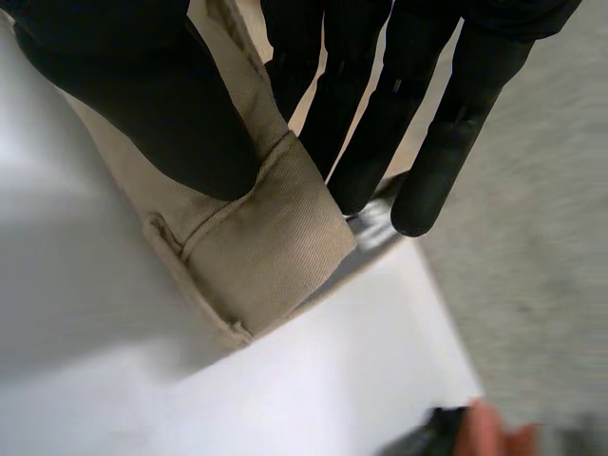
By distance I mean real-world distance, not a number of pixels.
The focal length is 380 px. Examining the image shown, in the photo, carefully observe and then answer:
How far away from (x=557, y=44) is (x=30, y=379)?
2.212ft

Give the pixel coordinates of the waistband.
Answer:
(275, 237)

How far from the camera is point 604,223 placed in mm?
500

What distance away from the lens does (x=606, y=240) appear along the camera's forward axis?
1.638 ft

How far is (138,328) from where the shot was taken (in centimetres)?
16.1

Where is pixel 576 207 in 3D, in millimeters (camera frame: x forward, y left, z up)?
(515, -383, 24)

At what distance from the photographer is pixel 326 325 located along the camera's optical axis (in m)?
0.284

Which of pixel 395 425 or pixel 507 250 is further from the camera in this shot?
pixel 507 250

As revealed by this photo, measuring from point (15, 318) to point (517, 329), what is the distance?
0.614 metres

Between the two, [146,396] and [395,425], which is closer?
[146,396]

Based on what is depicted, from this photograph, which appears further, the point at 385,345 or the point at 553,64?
the point at 553,64

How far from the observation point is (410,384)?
1.198 feet

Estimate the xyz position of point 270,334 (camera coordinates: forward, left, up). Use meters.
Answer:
(0.228, 0.018, -0.067)

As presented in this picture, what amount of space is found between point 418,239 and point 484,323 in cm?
16.4

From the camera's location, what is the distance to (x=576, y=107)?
0.512 metres

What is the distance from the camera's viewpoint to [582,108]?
1.669 ft

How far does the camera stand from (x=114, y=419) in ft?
0.455

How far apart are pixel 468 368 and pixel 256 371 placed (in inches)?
19.11
